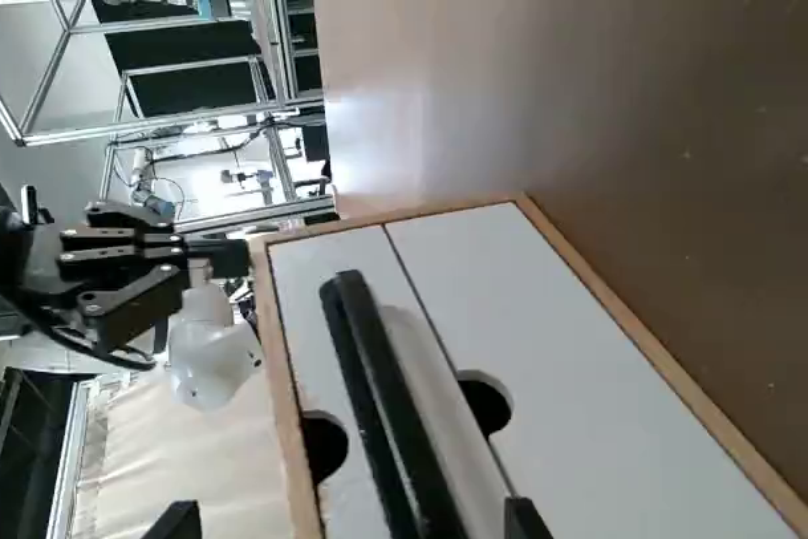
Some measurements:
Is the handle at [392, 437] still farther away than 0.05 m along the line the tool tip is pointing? Yes
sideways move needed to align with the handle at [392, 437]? That's 0.011 m to the right.
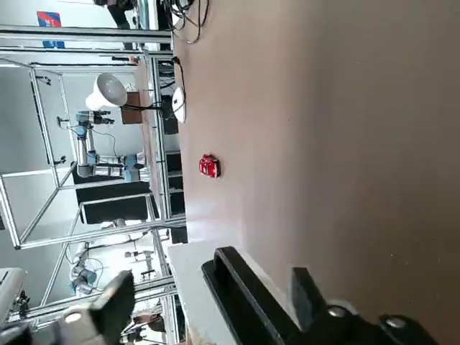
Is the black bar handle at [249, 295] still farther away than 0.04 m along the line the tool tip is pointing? No
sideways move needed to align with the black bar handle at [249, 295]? That's 0.020 m to the right.
